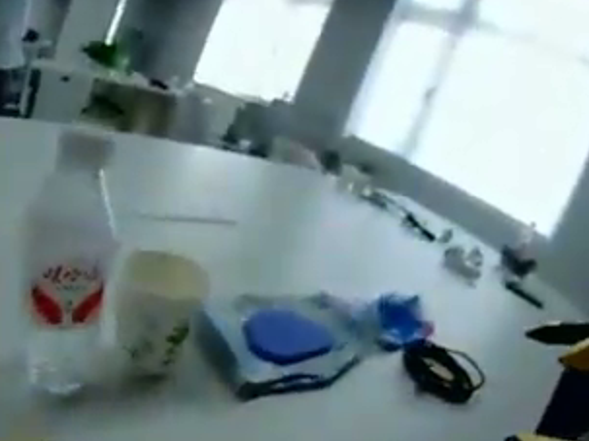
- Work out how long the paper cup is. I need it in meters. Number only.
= 0.10
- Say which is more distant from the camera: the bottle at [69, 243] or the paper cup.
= paper cup
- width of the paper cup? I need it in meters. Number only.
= 0.06
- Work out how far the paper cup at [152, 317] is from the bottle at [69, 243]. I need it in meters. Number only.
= 0.09
